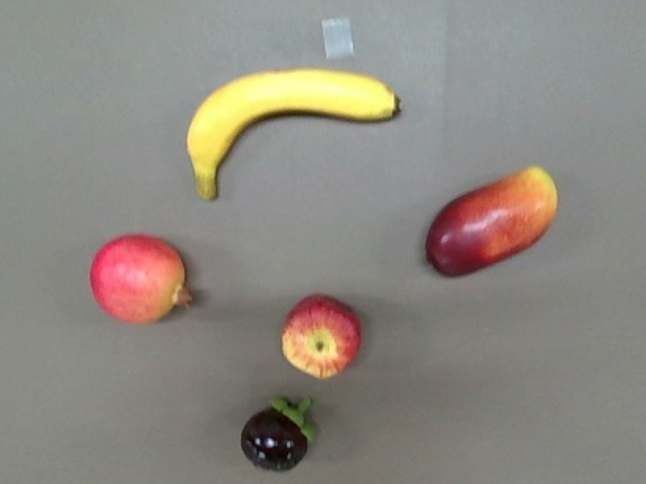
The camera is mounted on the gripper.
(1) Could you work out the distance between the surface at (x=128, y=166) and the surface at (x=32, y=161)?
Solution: Around 89 mm
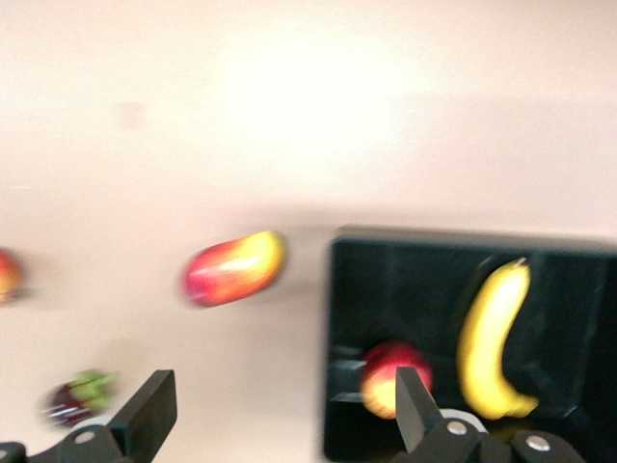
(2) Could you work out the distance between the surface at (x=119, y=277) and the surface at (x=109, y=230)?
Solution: Around 60 mm
